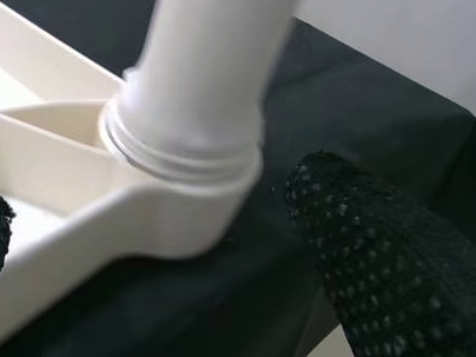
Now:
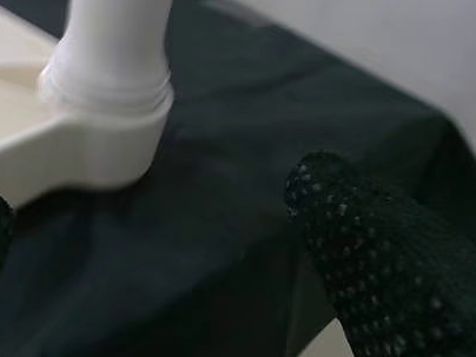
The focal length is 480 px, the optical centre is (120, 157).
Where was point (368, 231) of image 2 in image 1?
on the gripper
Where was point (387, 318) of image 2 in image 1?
on the gripper
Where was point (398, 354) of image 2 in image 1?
on the gripper
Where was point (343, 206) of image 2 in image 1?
on the gripper
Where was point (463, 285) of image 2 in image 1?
on the gripper
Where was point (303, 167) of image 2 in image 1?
on the gripper
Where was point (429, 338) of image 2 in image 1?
on the gripper
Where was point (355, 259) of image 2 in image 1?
on the gripper
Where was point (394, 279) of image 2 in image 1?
on the gripper
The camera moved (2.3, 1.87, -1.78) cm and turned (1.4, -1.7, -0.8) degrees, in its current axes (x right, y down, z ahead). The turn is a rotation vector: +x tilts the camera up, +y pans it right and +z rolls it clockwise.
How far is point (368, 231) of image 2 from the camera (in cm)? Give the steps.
Same point in image 1: it moves with the camera, so can't triangulate
Depth by eye ≈ 7.5 cm
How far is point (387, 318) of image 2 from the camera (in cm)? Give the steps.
Same point in image 1: it moves with the camera, so can't triangulate
Depth by eye ≈ 6.7 cm
